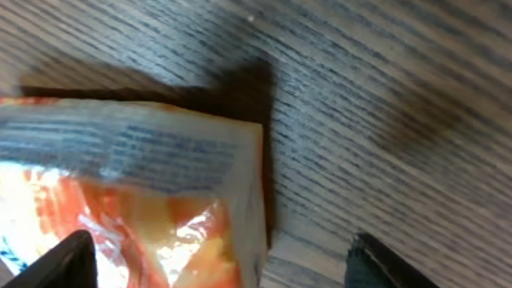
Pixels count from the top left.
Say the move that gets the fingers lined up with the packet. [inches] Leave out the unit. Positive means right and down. (-0.8, -0.5)
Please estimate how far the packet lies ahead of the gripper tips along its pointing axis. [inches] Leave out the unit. 0.5
